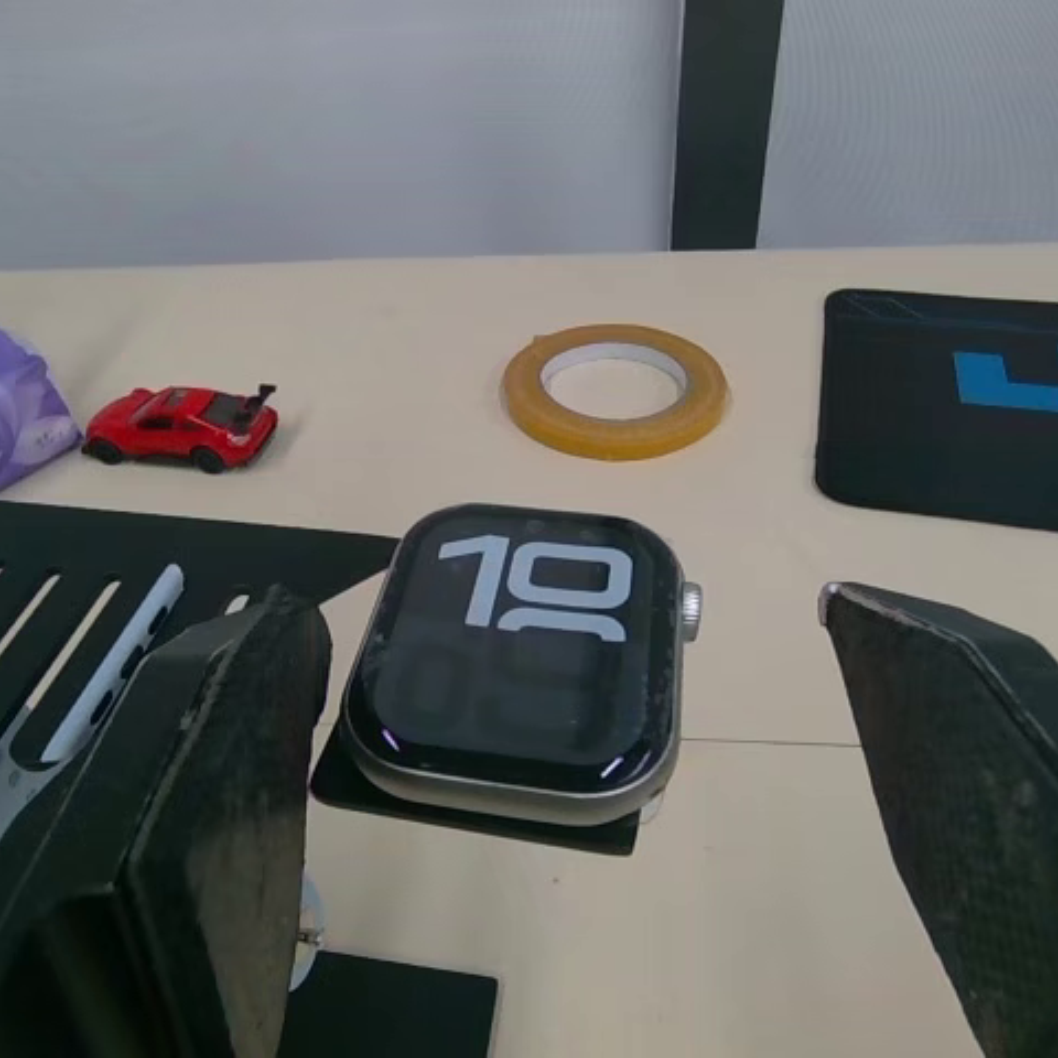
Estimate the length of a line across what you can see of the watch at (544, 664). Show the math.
Real size ≈ 3.6 cm
Edge pixels: (366, 635), (680, 687)
Size in the image = √((680 − 366)² + (687 − 635)²) = 318 px
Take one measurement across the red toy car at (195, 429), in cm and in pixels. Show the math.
Real size ≈ 9.7 cm
Edge pixels: (86, 434), (273, 427)
Size in the image = √((273 − 86)² + (434 − 427)²) = 187 px
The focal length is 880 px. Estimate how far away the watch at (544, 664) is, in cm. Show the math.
Depth = focal length × real size / size in the image = 880 × 3.6 / 318 = 10.0 cm
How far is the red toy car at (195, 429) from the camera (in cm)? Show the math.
Depth = focal length × real size / size in the image = 880 × 9.7 / 187 = 45.6 cm
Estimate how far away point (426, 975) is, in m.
0.24
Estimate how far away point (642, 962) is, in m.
0.24
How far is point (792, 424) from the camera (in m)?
0.43
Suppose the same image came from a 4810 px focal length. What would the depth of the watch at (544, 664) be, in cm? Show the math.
Depth = focal length × real size / size in the image = 4810 × 3.6 / 318 = 54.5 cm
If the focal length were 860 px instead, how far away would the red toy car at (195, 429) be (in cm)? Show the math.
Depth = focal length × real size / size in the image = 860 × 9.7 / 187 = 44.6 cm
